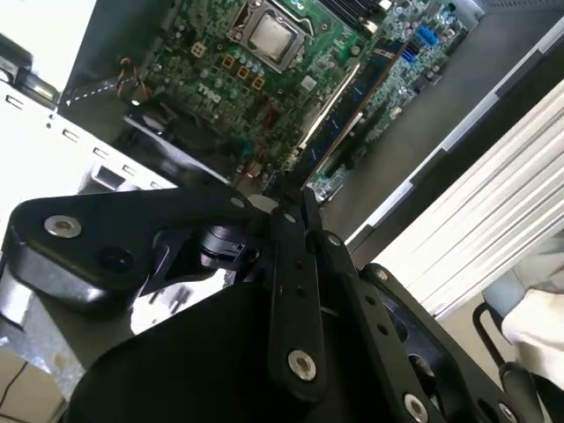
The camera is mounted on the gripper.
Tell me the distance from the camera to the surface at (505, 253).
0.28 m
Tell me the distance from the camera to the surface at (34, 389).
1.88 m
Tell me the distance from the camera to the surface at (215, 358).
0.07 m
Tell me the distance from the camera to the surface at (462, 100).
0.29 m
